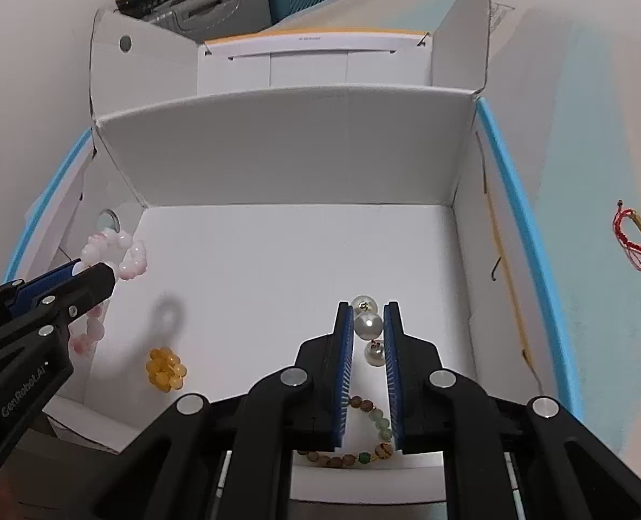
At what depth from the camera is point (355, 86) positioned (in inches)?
8.03

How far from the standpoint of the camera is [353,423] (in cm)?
20.2

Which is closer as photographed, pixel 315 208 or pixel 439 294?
pixel 439 294

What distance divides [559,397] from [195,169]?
0.309 m

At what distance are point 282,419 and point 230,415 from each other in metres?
0.017

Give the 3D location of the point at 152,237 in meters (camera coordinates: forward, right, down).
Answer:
(0.313, -0.174, -0.020)

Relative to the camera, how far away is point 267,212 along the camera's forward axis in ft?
1.014

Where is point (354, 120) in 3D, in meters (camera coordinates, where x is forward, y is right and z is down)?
(0.226, 0.023, -0.101)

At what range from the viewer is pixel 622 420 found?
0.153m

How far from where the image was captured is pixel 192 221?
316mm

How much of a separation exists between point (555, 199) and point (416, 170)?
0.548ft

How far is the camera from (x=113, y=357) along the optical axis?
0.249m

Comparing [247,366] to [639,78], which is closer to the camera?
[247,366]

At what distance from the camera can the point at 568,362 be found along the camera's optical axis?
0.322 feet

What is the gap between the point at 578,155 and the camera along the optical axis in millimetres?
322

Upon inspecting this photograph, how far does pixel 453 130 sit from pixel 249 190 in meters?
0.185

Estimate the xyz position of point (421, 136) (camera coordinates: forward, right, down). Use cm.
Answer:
(22.8, 7.4, -9.2)

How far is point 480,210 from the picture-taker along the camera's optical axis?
20.1 centimetres

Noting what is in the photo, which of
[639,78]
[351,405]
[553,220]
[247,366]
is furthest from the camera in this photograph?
[639,78]

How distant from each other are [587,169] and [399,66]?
0.934 ft

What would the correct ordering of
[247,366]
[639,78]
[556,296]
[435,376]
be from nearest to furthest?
[435,376]
[556,296]
[247,366]
[639,78]

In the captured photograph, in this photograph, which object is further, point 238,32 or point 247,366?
point 238,32

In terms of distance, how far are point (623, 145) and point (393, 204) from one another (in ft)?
1.351
